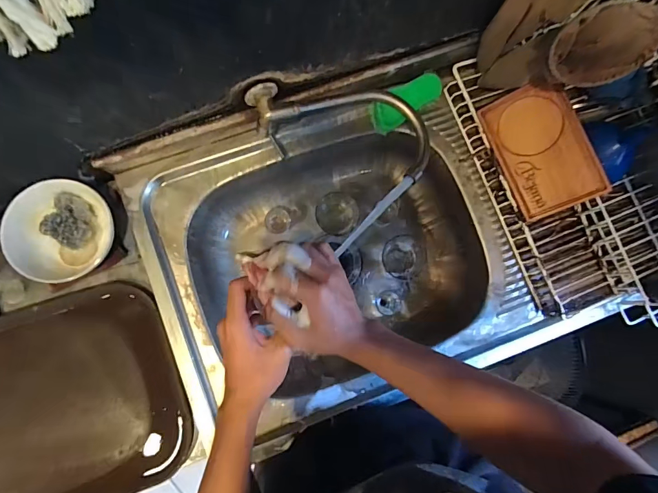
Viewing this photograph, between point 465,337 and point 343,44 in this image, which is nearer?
point 343,44

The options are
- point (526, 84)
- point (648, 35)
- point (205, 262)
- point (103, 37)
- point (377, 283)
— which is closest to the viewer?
point (103, 37)

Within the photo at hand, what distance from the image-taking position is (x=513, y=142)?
2.053 ft

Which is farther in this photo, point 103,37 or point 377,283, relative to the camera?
point 377,283

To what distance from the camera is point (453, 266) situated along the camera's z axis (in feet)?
2.487

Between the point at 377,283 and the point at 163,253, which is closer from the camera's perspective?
the point at 163,253

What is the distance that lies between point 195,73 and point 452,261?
53.9cm

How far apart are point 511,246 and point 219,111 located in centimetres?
50.6

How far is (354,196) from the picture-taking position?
2.584 ft

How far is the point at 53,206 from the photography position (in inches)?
23.47

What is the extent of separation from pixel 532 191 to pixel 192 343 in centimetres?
57.9

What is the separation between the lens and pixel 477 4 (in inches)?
22.62

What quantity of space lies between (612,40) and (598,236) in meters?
0.306

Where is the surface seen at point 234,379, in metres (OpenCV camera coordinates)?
(-0.100, 0.142, 0.423)

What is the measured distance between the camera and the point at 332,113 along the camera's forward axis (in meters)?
0.655

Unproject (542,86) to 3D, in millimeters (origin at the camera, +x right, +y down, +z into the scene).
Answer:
(316, -238, 590)

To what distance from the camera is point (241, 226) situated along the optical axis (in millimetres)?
756

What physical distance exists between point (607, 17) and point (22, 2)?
542 millimetres

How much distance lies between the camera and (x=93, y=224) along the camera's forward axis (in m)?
0.615

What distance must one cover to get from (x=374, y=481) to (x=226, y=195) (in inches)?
19.85

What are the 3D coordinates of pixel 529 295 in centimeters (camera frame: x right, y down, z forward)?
(32.9, 8.1, 65.3)

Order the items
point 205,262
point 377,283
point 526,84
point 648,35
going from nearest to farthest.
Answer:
point 648,35 → point 526,84 → point 205,262 → point 377,283

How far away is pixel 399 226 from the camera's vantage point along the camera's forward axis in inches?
30.81
